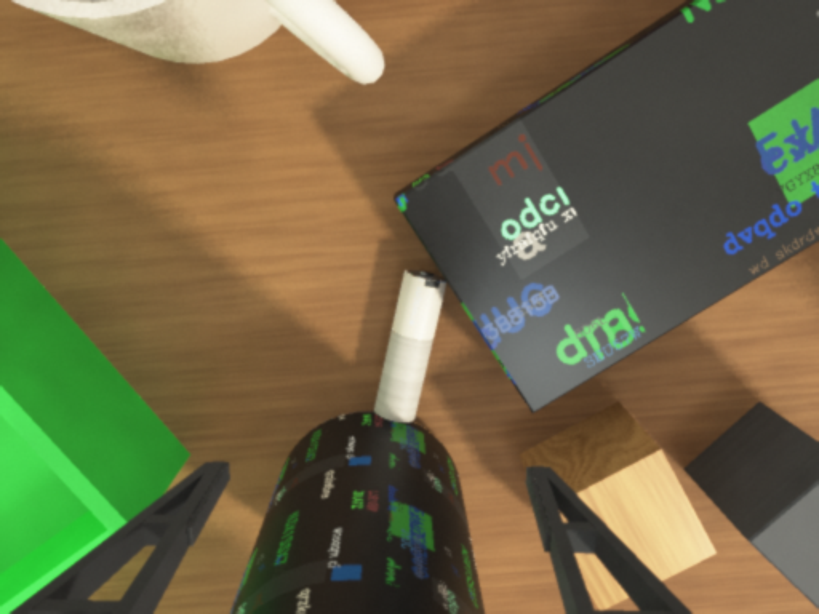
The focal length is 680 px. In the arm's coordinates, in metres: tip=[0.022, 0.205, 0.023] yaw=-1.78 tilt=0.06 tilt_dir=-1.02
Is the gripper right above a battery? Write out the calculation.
Battery: at (410, 346)
Spot straight below the gripper: (385, 348)
Offset right in the picture ≈ 0.009 m
Offset up in the picture ≈ 0.005 m
Picture right, in the arm's axes = (cos(yaw), sin(yaw)) = (cos(-1.78), sin(-1.78)) = (-0.208, -0.978)
Picture up, in the arm's axes = (-sin(yaw), cos(yaw)) = (0.978, -0.208)
Move = offset right · picture right + offset up · picture up = 0.009 · (-0.208, -0.978) + 0.005 · (0.978, -0.208) = (0.003, -0.010) m
New position = tip + move = (0.022, 0.205) + (0.003, -0.010) = (0.025, 0.195) m
Distance to move = √(0.003² + (-0.010)²) = 0.010 m
Lined up (within 0.02 m)? 0.010 < 0.02, so yes
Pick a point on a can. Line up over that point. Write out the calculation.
Can: at (363, 526)
Spot straight below the gripper: (385, 348)
Offset right in the picture ≈ -0.004 m
Offset up in the picture ≈ -0.021 m
Picture right, in the arm's axes = (cos(yaw), sin(yaw)) = (cos(-1.78), sin(-1.78)) = (-0.208, -0.978)
Picture up, in the arm's axes = (-sin(yaw), cos(yaw)) = (0.978, -0.208)
Move = offset right · picture right + offset up · picture up = -0.004 · (-0.208, -0.978) + (-0.021) · (0.978, -0.208) = (-0.020, 0.008) m
New position = tip + move = (0.022, 0.205) + (-0.020, 0.008) = (0.002, 0.213) m
Distance to move = √((-0.020)² + 0.008²) = 0.022 m
Lined up already (within 0.02 m)? 0.022 ≥ 0.02, so no
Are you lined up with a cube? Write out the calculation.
Cube: at (624, 496)
Spot straight below the gripper: (385, 348)
Offset right in the picture ≈ 0.074 m
Offset up in the picture ≈ -0.035 m
Picture right, in the arm's axes = (cos(yaw), sin(yaw)) = (cos(-1.78), sin(-1.78)) = (-0.208, -0.978)
Picture up, in the arm's axes = (-sin(yaw), cos(yaw)) = (0.978, -0.208)
Move = offset right · picture right + offset up · picture up = 0.074 · (-0.208, -0.978) + (-0.035) · (0.978, -0.208) = (-0.050, -0.065) m
New position = tip + move = (0.022, 0.205) + (-0.050, -0.065) = (-0.028, 0.140) m
Distance to move = √((-0.050)² + (-0.065)²) = 0.082 m
Lined up (within 0.02 m)? 0.082 ≥ 0.02, so no
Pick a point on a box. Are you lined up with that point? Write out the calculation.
Box: at (632, 191)
Spot straight below the gripper: (385, 348)
Offset right in the picture ≈ 0.072 m
Offset up in the picture ≈ 0.056 m
Picture right, in the arm's axes = (cos(yaw), sin(yaw)) = (cos(-1.78), sin(-1.78)) = (-0.208, -0.978)
Picture up, in the arm's axes = (-sin(yaw), cos(yaw)) = (0.978, -0.208)
Move = offset right · picture right + offset up · picture up = 0.072 · (-0.208, -0.978) + 0.056 · (0.978, -0.208) = (0.040, -0.082) m
New position = tip + move = (0.022, 0.205) + (0.040, -0.082) = (0.062, 0.123) m
Distance to move = √(0.040² + (-0.082)²) = 0.091 m
Lined up (within 0.02 m)? 0.091 ≥ 0.02, so no
